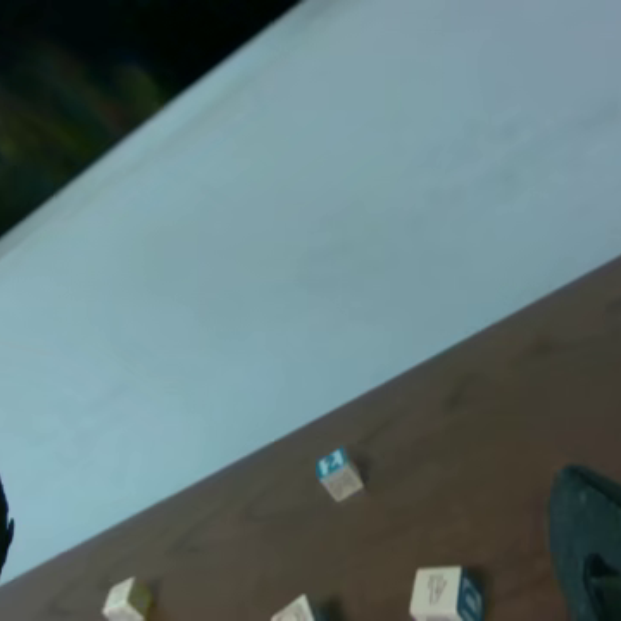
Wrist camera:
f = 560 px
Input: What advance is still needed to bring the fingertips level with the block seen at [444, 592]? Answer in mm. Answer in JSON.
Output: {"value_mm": 159}
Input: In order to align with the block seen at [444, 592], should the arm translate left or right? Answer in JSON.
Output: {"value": "right"}
